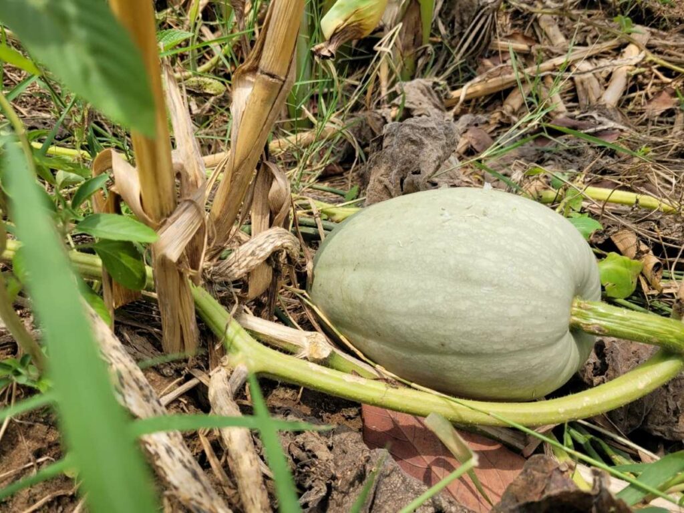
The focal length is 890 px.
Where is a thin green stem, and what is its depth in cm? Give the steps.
Position in the image: (613, 198)
Opposite edges: (539, 193), (680, 206)
Span in the image = √((680 - 539)² + (206 - 193)²) = 142 px
Actual span ≈ 15.9 cm
Distance from the camera = focal length · actual span / span in the image = 890 · 15.9 / 142 = 99.7 cm
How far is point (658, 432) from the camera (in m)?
0.780
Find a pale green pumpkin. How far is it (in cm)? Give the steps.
Position in the image: (461, 292)
Opposite edges: (316, 263), (599, 298)
Span in the image = √((599 - 316)² + (298 - 263)²) = 285 px
Actual span ≈ 24.0 cm
Distance from the camera = focal length · actual span / span in the image = 890 · 24.0 / 285 = 74.9 cm
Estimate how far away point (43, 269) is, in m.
0.415
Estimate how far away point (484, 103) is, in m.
1.299
